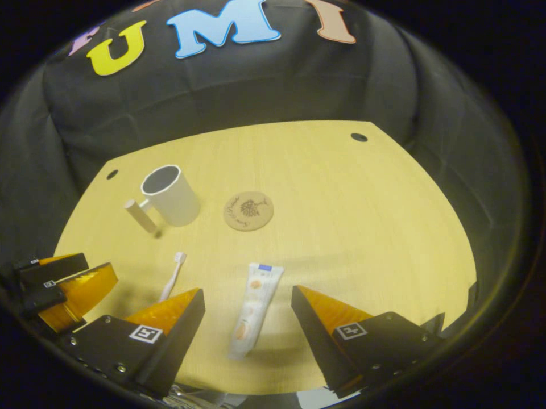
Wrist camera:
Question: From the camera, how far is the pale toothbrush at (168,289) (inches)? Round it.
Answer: 8

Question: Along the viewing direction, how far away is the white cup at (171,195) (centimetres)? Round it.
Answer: 24

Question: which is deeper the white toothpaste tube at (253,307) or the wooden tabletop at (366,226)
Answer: wooden tabletop

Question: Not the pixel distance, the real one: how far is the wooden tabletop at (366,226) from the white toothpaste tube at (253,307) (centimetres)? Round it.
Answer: 22

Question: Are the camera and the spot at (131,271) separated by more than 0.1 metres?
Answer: yes

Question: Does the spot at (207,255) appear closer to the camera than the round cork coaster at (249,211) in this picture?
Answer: yes

